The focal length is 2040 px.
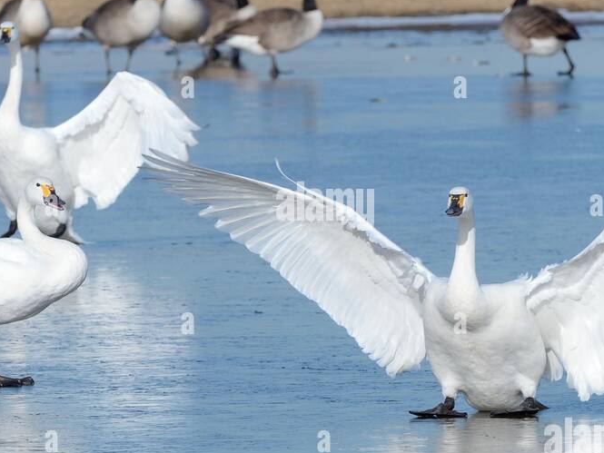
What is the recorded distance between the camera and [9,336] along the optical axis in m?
10.3

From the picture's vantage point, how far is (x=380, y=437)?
7751mm

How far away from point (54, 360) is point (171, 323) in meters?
0.87

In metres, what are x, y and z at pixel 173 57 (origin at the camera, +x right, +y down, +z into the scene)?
(-1.84, -2.41, 29.25)

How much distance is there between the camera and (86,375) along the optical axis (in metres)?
9.03

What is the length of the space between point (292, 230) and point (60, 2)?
82.9 feet

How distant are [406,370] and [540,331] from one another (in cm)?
67

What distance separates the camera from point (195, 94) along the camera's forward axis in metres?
22.0

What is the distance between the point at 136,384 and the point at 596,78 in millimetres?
15200

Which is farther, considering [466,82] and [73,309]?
[466,82]

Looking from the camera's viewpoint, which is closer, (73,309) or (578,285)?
(578,285)

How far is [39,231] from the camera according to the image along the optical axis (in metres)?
9.00

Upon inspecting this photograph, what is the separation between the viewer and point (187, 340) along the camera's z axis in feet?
32.0

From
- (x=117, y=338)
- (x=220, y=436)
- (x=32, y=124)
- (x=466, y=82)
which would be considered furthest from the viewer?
(x=466, y=82)

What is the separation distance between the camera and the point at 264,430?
781 centimetres

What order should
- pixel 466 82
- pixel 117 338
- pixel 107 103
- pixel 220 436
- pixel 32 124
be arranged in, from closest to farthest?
pixel 220 436
pixel 117 338
pixel 107 103
pixel 32 124
pixel 466 82

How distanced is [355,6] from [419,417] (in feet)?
82.7

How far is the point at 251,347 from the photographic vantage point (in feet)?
31.3

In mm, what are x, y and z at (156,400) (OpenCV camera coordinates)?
(-599, 719, 8422)

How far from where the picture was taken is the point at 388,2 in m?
33.0

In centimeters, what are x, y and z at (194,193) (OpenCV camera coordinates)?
(-44, -14, 847)

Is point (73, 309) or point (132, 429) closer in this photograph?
point (132, 429)

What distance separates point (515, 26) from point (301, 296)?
13.9 m
